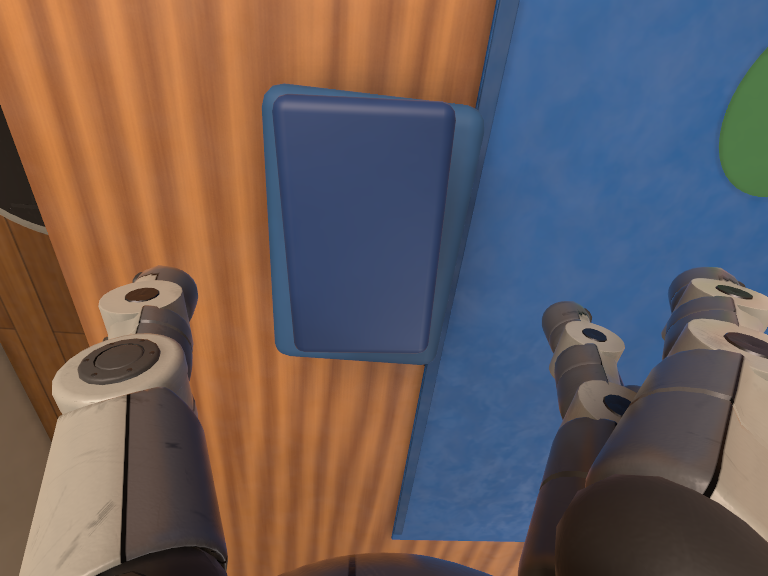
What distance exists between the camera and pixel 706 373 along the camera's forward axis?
0.07 m

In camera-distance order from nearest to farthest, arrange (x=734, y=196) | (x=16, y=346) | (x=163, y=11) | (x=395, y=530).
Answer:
(x=163, y=11) < (x=734, y=196) < (x=395, y=530) < (x=16, y=346)

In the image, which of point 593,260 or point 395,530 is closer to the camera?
point 593,260

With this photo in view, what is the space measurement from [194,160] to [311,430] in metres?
0.42

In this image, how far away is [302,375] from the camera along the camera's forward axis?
50.0 centimetres

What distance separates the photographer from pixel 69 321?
1.31m

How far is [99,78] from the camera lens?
1.070ft

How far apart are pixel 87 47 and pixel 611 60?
0.49m

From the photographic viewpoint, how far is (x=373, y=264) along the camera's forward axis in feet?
0.63

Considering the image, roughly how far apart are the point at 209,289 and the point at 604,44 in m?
0.50

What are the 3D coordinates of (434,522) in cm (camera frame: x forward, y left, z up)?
(66.5, -9.9, -46.1)

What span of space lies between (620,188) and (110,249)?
0.59 meters

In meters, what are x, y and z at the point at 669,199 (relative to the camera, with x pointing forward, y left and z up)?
(0.381, -0.321, 0.100)

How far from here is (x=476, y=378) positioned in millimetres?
497

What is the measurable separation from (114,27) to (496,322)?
1.667 ft

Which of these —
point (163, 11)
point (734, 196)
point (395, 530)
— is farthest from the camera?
point (395, 530)

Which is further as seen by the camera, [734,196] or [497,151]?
[734,196]

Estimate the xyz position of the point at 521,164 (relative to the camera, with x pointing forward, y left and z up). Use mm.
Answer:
(361, -147, 132)

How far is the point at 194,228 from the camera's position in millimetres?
395

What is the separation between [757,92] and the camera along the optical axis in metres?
0.33

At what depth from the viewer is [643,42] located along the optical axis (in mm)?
313

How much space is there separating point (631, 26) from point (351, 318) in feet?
1.21

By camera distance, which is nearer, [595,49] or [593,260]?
[595,49]
